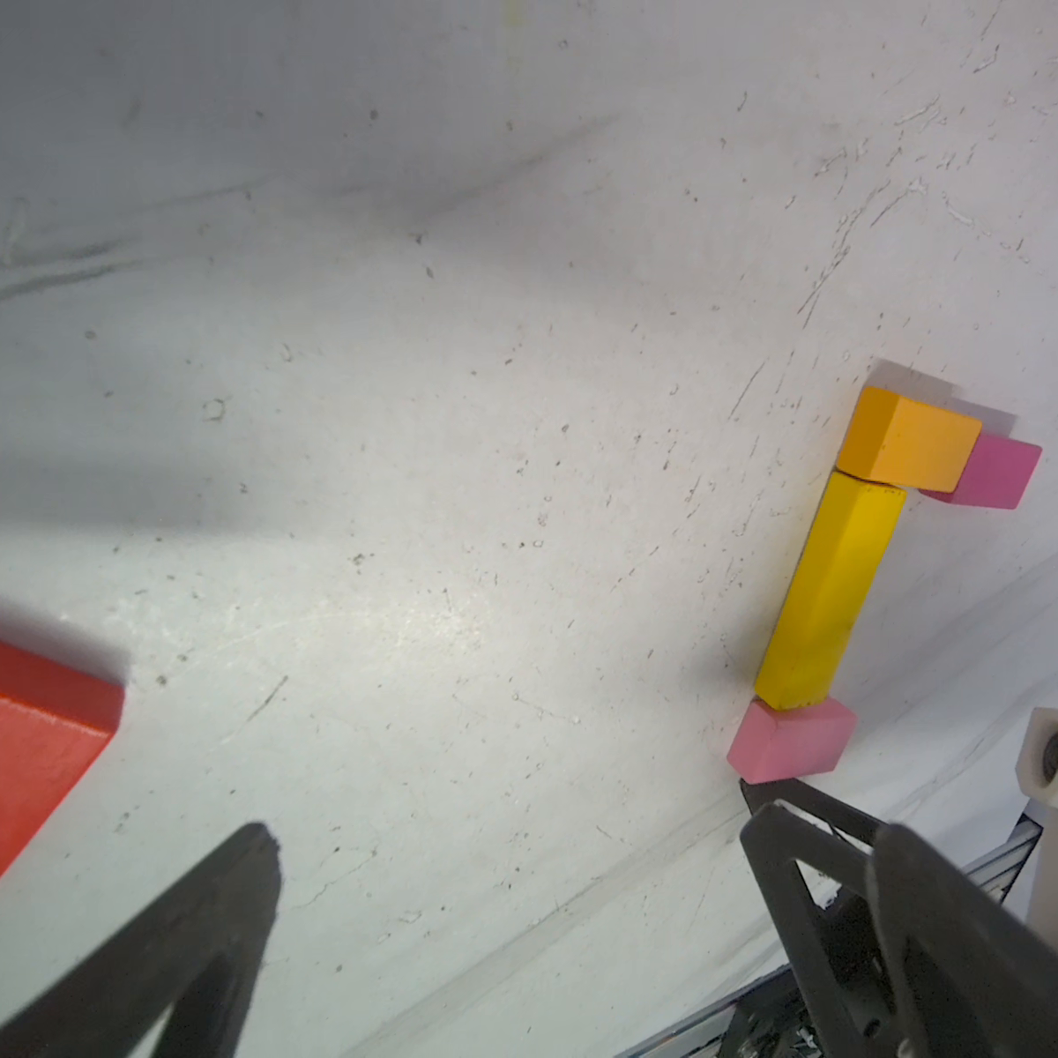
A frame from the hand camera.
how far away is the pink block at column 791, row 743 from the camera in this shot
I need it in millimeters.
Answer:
Approx. 250 mm.
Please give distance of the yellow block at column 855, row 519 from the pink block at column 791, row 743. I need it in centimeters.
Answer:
Approx. 10 cm.
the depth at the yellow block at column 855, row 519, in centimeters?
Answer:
Approx. 22 cm.
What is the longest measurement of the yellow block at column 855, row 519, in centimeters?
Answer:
Approx. 9 cm.
